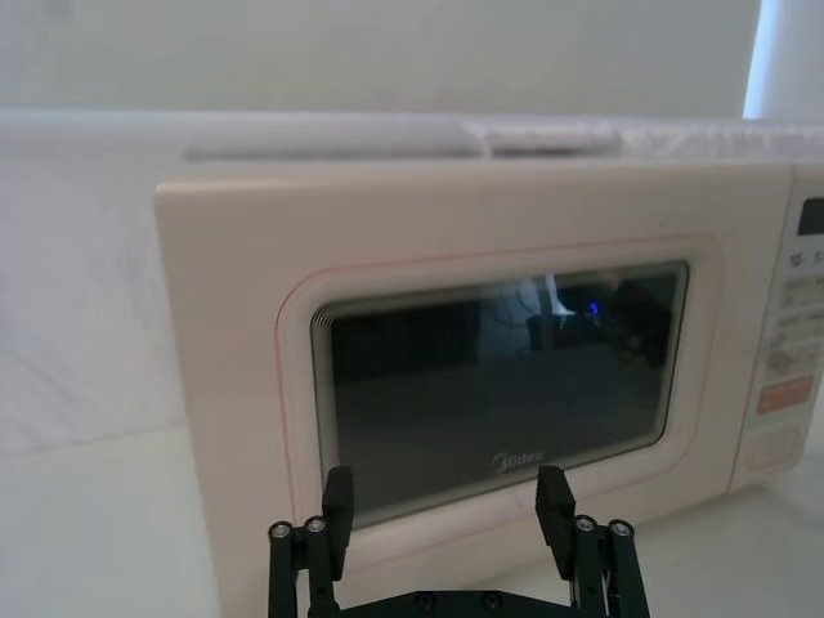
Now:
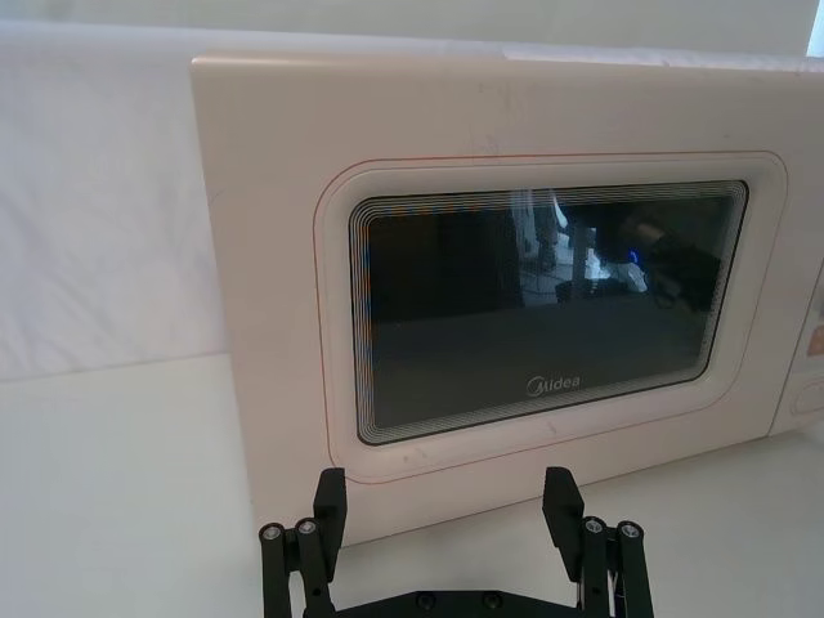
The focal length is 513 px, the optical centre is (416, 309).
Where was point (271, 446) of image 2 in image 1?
[238, 544]
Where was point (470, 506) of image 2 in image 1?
[442, 586]
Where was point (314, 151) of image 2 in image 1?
[276, 262]
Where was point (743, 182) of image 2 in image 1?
[683, 261]
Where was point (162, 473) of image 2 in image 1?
[125, 563]
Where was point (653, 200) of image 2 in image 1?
[602, 283]
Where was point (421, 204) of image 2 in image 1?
[382, 302]
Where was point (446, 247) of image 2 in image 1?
[407, 340]
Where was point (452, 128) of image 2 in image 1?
[409, 233]
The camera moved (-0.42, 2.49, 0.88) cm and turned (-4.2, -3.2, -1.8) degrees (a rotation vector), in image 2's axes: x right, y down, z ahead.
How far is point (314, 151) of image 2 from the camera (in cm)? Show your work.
Same point in image 1: (276, 262)
Lens distortion: small
With the camera's turn undone = (276, 262) rotated by (4.2, 3.2, 1.8) degrees = (307, 221)
Shift in y = 221 - 151 = 70 px
Pixels from centre = 221 - 309 = -88 px
Depth = (focal length * move down - pixels from centre * move ahead) / shift = (513 * 2.49 - (-88) * 0.88) / 70 = (1277.37 - (-77.44)) / 70 = 1354.81 / 70 = 19.4 cm
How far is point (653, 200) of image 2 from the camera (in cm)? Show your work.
Same point in image 1: (602, 283)
Lens distortion: small
With the camera's turn undone = (602, 283) rotated by (4.2, 3.2, 1.8) degrees = (638, 251)
Shift in y = 251 - 200 = 51 px
Pixels from centre = 251 - 309 = -58 px
Depth = (focal length * move down - pixels from centre * move ahead) / shift = (513 * 2.49 - (-58) * 0.88) / 51 = (1277.37 - (-51.04)) / 51 = 1328.41 / 51 = 26.0 cm
